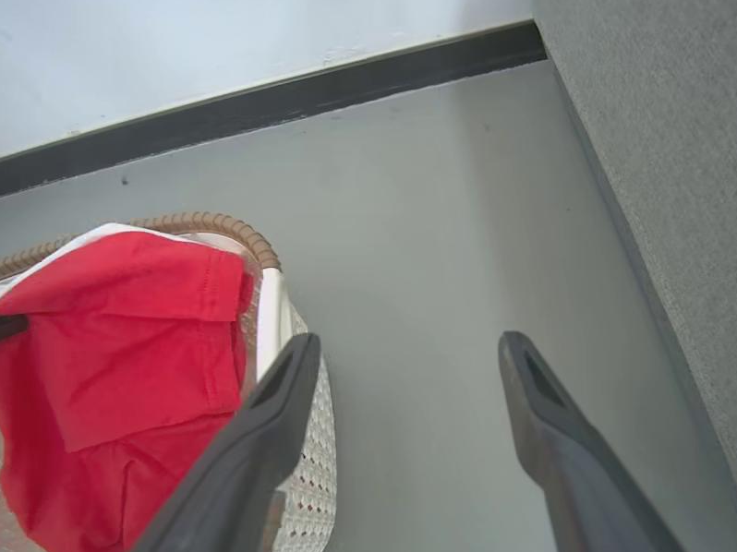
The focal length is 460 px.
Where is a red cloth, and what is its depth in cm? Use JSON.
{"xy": [112, 385], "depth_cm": 25.4}
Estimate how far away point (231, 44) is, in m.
0.457
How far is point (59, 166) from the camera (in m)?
0.552
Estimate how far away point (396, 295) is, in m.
0.404
